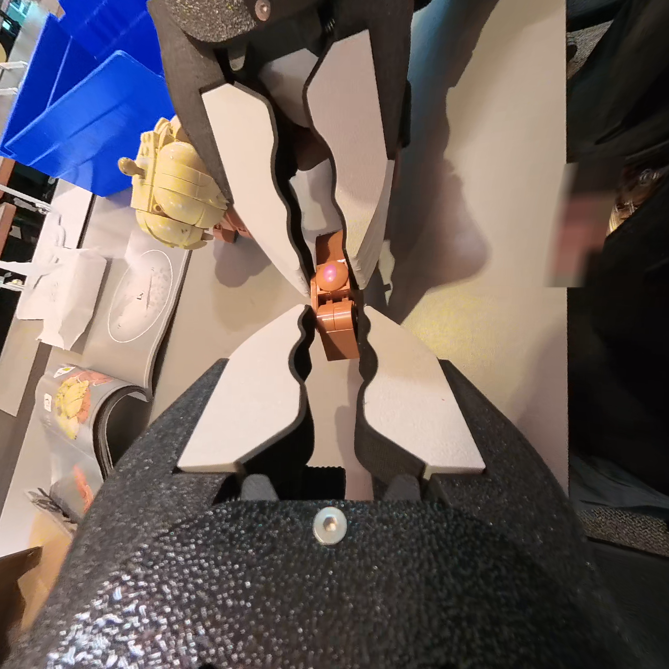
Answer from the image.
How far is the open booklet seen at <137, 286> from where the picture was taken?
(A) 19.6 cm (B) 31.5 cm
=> (B) 31.5 cm
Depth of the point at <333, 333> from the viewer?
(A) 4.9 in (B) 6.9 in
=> (A) 4.9 in
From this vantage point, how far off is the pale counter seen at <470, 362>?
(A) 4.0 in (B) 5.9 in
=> (B) 5.9 in
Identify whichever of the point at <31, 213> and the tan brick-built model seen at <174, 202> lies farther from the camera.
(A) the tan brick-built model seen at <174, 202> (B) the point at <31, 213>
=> (B) the point at <31, 213>
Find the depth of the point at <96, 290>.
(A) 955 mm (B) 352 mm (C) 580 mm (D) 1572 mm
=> (B) 352 mm
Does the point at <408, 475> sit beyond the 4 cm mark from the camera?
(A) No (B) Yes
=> (B) Yes
